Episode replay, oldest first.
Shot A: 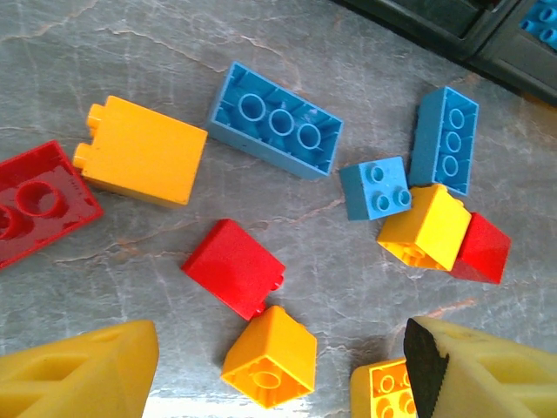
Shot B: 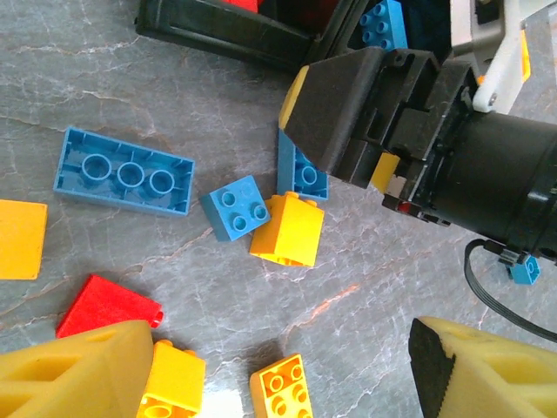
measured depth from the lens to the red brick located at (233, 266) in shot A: 0.158 m
